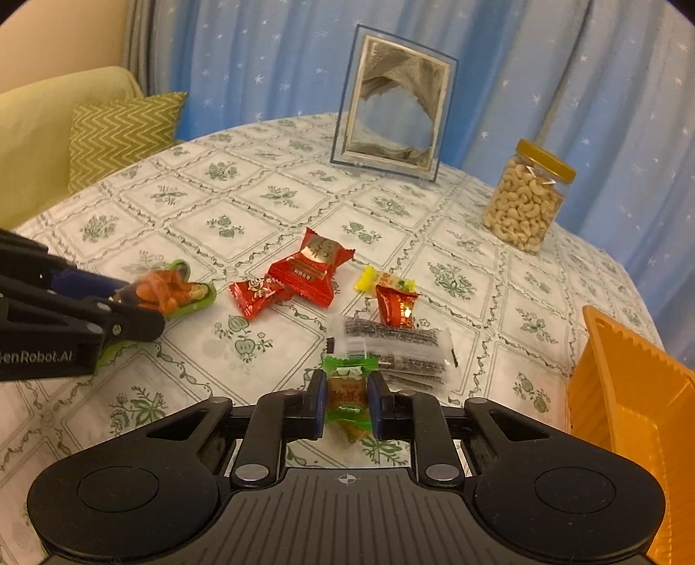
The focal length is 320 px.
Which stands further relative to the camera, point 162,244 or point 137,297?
point 162,244

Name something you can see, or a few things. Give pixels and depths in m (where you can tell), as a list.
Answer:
- clear pack [393, 346]
- big red packet [311, 267]: 0.229 m
- yellow candy [378, 278]
- bar [174, 291]: 0.174 m
- orange basket [630, 391]
- red-orange packet [398, 307]: 0.224 m

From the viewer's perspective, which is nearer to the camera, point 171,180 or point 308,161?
point 171,180

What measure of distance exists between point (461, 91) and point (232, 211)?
2.021 ft

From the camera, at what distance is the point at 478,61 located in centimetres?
54.4

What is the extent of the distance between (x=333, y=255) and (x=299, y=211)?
0.112 m

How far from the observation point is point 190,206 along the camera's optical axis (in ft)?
0.970

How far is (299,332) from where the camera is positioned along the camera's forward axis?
21.4 cm

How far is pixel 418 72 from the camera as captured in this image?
0.386 meters

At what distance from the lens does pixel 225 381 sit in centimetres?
17.4

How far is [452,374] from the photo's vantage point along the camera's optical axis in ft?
0.711

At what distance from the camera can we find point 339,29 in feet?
1.943

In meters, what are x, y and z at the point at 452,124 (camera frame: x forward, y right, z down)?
(0.645, 0.246, -0.409)

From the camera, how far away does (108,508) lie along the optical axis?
0.037m

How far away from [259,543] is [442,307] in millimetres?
252

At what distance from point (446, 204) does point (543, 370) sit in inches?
11.17

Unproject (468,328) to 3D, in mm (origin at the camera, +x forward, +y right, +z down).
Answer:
(258, 101, 23)
